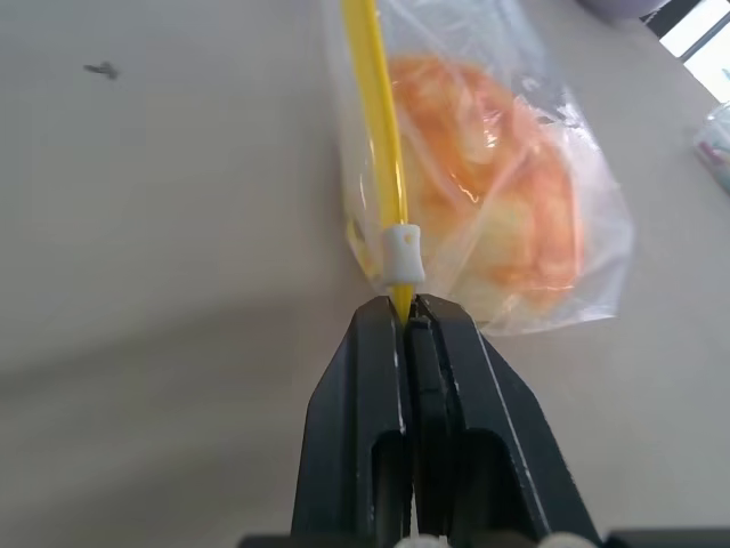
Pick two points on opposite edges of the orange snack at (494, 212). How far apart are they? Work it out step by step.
Actual size ≈ 8.0 cm
Edges: (466, 64), (512, 306)
Size in the image = √((512 - 466)² + (306 - 64)²) = 246 px
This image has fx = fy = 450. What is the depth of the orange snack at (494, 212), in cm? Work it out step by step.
Depth = focal length · actual size / size in the image = 450 · 8.0 / 246 = 14.6 cm
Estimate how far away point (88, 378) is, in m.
0.092
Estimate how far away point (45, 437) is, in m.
0.083
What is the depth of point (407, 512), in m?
0.064
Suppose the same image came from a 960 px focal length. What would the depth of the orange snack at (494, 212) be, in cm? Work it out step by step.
Depth = focal length · actual size / size in the image = 960 · 8.0 / 246 = 31.2 cm
